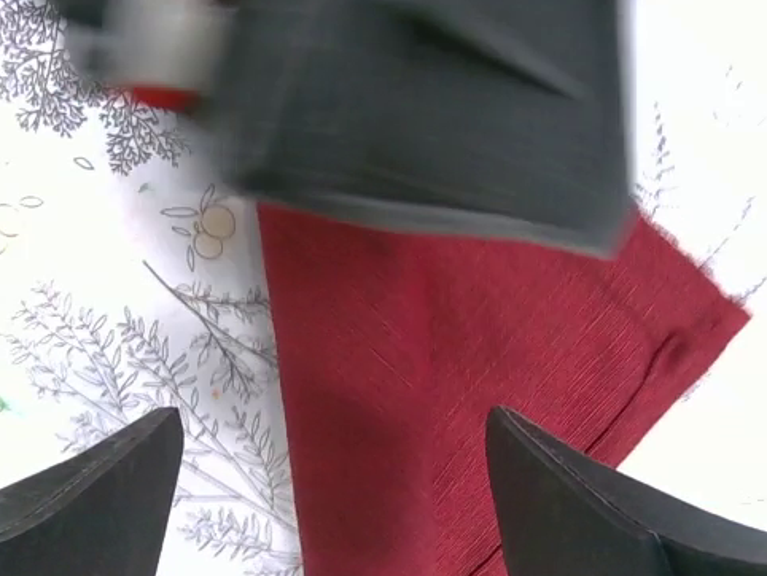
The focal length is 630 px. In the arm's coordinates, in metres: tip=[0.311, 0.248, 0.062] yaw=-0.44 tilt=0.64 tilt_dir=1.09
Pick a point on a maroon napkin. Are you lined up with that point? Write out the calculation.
Maroon napkin: at (409, 334)
Where the gripper would land, going straight down: (331, 397)
Offset right in the picture ≈ 0.021 m
Offset up in the picture ≈ 0.016 m
Picture right, in the arm's axes = (cos(yaw), sin(yaw)) = (cos(-0.44), sin(-0.44)) = (0.905, -0.426)
Picture up, in the arm's axes = (-sin(yaw), cos(yaw)) = (0.426, 0.905)
Move = offset right * picture right + offset up * picture up = 0.021 * (0.905, -0.426) + 0.016 * (0.426, 0.905) = (0.026, 0.006) m
Goal = tip + move = (0.311, 0.248) + (0.026, 0.006) = (0.337, 0.254) m
Distance to move = sqrt(0.026^2 + 0.006^2) = 0.027 m
Lined up (within 0.02 m)? 0.027 >= 0.02, so no
